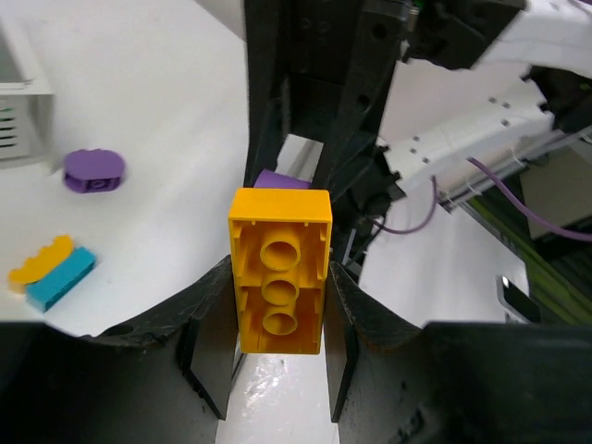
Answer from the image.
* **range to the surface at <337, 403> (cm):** 8.4
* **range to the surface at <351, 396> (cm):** 6.4
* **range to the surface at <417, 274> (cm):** 69.0
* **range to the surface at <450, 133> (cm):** 46.9
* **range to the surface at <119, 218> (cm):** 42.7
